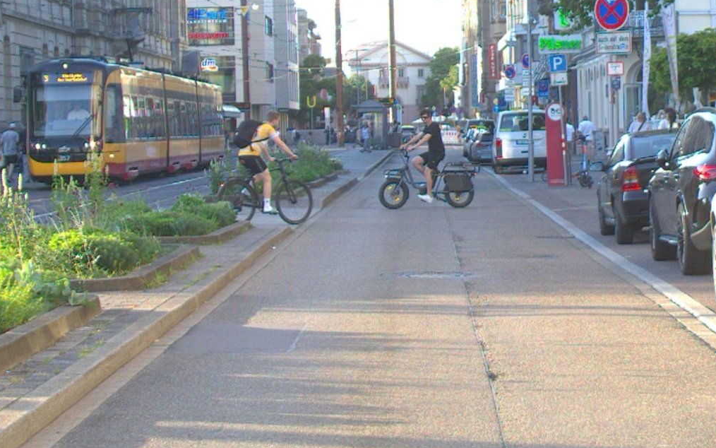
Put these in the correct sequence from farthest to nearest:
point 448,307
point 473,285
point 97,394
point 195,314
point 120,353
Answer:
point 473,285 > point 448,307 > point 195,314 > point 120,353 > point 97,394

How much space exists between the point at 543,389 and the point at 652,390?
0.63 m

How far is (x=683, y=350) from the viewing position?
16139mm

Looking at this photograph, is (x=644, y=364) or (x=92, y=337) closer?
(x=644, y=364)

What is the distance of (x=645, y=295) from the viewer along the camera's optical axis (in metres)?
21.5

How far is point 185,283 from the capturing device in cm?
2231

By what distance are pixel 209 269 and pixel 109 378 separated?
1033 centimetres

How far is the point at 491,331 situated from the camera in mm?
17840

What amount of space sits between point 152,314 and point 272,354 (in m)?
2.31

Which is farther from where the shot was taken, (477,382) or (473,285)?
(473,285)

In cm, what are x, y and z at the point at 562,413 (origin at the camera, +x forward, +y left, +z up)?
(1289, -109, -100)

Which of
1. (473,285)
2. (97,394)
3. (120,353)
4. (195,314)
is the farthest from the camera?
(473,285)

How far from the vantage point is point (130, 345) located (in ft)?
52.0

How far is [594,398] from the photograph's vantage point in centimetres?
1350

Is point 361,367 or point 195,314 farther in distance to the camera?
point 195,314

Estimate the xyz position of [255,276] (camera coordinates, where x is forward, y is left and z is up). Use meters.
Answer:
(24.56, 1.04, -0.53)

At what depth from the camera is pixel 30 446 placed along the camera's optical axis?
37.1 ft

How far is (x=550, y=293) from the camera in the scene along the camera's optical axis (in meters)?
21.8

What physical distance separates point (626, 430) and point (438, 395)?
1987 millimetres

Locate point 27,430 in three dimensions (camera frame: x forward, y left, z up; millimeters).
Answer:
(11417, 1539, -958)

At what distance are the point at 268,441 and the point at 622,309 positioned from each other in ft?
27.6

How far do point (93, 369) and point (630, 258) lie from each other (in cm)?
1377

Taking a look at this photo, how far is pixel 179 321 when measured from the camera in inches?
700
